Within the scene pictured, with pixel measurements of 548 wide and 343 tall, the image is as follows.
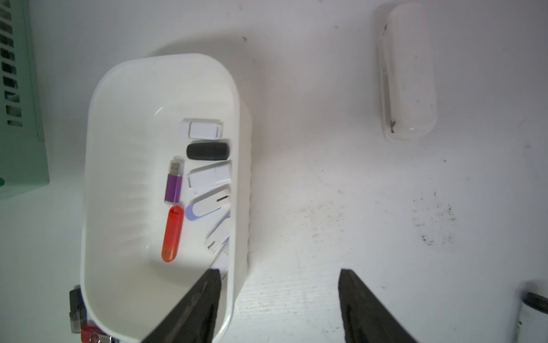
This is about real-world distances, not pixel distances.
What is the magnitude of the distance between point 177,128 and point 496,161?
32.7cm

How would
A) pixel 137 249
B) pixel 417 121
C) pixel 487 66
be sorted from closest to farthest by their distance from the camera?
pixel 417 121, pixel 487 66, pixel 137 249

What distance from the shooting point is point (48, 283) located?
28.0 cm

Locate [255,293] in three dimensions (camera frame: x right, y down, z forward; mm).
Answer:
(-19, 128, 215)

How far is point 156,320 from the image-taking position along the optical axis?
19.5 centimetres

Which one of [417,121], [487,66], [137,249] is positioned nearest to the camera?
[417,121]

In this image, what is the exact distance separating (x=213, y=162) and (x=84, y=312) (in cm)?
27.4

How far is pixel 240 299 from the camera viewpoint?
0.219 m

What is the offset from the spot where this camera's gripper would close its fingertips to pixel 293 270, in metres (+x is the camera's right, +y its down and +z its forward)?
(0.022, 0.049, 0.111)

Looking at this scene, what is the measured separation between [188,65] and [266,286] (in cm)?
22.5

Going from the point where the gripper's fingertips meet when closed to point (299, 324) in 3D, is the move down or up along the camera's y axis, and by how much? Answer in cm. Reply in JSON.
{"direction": "down", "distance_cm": 10.2}

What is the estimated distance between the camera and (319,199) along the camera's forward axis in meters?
0.202

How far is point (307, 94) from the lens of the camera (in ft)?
0.677

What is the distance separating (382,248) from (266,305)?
0.136 meters

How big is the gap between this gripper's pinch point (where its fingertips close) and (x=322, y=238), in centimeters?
11.8

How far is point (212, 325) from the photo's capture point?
0.287ft

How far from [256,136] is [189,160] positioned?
3.54 inches

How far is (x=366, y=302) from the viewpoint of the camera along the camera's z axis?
7.2 cm

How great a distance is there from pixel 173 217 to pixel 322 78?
8.92 inches

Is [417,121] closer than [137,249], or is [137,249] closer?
[417,121]

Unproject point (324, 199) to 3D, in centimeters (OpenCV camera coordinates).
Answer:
(5.4, 2.7, 20.1)

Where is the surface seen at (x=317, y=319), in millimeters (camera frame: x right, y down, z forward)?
(47, 144, 201)

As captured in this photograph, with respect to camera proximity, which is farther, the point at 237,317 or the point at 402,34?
the point at 237,317

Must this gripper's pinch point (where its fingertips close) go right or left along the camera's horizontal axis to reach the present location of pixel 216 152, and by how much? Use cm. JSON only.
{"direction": "left", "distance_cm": 6.6}

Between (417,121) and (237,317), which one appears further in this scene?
(237,317)

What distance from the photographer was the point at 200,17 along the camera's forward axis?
9.31 inches

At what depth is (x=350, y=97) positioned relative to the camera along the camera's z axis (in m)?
0.197
